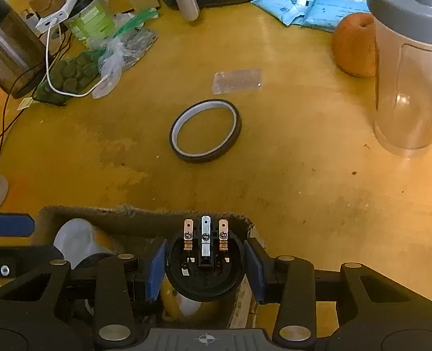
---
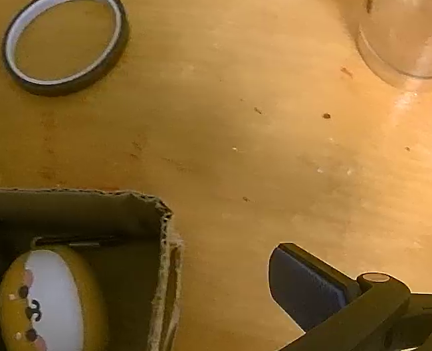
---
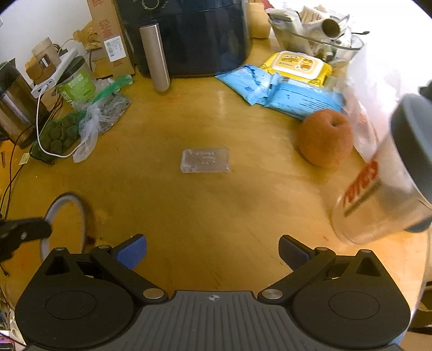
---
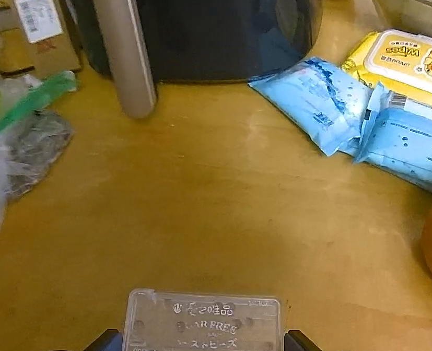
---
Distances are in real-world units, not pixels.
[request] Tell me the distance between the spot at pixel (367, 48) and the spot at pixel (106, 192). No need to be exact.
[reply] Around 284 mm.
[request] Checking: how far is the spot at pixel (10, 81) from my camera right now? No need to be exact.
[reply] Around 411 mm.
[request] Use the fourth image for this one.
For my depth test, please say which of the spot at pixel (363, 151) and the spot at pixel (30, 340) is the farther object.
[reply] The spot at pixel (363, 151).
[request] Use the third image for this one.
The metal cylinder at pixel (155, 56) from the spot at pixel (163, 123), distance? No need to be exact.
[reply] Around 119 mm.
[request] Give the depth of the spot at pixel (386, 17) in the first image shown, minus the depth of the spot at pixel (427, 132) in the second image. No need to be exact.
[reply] -127 mm.
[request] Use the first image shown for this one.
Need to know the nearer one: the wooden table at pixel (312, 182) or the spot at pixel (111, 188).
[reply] The wooden table at pixel (312, 182).
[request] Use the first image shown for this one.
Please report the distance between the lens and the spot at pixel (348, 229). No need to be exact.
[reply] Around 261 mm.
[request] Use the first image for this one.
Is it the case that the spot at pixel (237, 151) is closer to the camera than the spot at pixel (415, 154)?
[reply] No.
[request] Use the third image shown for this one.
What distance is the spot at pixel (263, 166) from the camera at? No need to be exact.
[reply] Around 268 mm.
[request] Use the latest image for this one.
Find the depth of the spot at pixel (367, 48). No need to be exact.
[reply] Around 356 mm.
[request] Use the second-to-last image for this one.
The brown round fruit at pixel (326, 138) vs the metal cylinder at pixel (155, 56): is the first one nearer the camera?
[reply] Yes.
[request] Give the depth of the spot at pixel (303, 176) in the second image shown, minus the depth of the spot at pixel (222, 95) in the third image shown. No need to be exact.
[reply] -65 mm.
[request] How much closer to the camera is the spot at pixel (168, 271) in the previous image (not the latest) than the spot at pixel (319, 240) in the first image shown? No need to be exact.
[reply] 44 mm.
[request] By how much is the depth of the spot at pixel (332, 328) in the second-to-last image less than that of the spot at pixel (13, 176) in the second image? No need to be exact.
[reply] 252 mm.
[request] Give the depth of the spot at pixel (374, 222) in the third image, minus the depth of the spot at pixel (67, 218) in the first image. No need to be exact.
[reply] -174 mm.
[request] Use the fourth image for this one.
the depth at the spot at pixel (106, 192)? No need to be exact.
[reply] Around 326 mm.
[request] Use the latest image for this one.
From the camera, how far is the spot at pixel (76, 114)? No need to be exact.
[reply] Around 407 mm.
